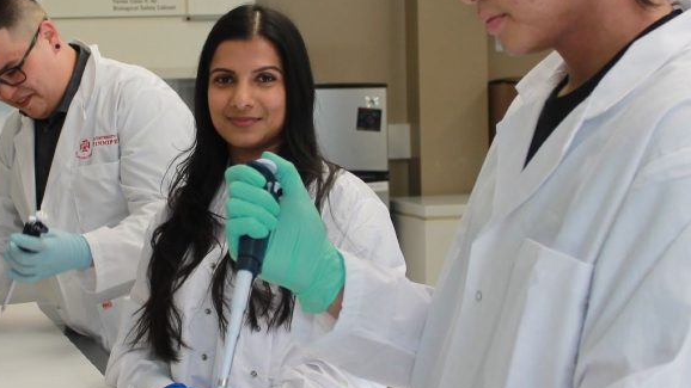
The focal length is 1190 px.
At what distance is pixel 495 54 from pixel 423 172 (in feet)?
2.21

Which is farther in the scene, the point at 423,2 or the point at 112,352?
the point at 423,2

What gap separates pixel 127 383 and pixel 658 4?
1.11 m

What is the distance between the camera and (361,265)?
1349mm

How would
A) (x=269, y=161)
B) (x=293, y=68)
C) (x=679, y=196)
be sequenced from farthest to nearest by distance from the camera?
(x=293, y=68), (x=269, y=161), (x=679, y=196)

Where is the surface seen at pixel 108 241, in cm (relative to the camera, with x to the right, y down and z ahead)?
(-49, 10, 241)

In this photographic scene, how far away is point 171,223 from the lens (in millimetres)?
1980

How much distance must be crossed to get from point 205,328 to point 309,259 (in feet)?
2.07

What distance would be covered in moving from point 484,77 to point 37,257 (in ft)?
11.6

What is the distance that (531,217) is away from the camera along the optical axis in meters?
1.13

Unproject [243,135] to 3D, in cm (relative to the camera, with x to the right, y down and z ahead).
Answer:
(-17, -10, 193)

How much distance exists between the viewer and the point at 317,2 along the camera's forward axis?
5.50 meters

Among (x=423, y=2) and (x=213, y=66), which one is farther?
(x=423, y=2)

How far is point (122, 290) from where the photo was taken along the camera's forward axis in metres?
2.44

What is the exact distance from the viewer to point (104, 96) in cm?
267

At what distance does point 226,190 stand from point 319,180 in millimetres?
199

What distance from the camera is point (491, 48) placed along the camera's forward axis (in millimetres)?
5678

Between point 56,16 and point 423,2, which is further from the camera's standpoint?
point 423,2

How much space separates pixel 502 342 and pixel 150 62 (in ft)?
12.2

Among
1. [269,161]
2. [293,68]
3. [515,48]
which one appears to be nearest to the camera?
[515,48]

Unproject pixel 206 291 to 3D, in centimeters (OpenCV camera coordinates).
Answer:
(-23, 16, 192)

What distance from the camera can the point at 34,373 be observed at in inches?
84.8

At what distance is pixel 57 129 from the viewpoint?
2.71m
